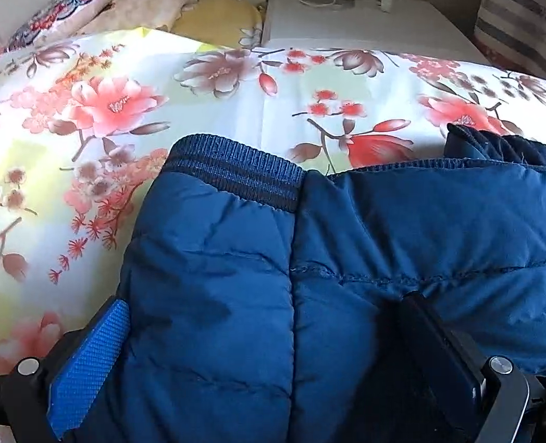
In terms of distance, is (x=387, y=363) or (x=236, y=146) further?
(x=236, y=146)

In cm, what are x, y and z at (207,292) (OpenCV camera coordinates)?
(-2.0, 2.2, 9.5)

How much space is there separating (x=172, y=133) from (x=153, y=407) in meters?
0.182

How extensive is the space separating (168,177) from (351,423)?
0.109m

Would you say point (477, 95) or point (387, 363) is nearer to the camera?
point (387, 363)

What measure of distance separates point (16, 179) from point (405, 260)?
23.3 centimetres

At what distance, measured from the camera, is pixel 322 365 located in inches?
3.54

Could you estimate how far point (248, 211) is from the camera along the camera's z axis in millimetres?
116

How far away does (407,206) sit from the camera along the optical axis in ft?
0.377

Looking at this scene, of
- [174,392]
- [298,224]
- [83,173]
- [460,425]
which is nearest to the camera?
[460,425]

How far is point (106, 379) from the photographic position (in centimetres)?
8.4

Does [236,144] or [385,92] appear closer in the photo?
[236,144]

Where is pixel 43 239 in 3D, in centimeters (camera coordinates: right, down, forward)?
(-14.0, 1.3, 16.1)

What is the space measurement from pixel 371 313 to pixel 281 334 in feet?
0.102

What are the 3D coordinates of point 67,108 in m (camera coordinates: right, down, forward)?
(-0.164, -0.089, 0.209)

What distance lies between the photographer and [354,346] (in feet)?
0.307

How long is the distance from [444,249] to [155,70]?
0.898 ft

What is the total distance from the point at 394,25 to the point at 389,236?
721 millimetres

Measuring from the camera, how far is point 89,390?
0.071 meters

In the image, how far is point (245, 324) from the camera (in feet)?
0.302

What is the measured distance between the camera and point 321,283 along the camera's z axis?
0.346ft

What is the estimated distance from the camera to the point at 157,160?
0.199 meters

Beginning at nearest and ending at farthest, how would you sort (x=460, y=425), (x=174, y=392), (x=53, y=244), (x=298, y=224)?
(x=460, y=425), (x=174, y=392), (x=298, y=224), (x=53, y=244)
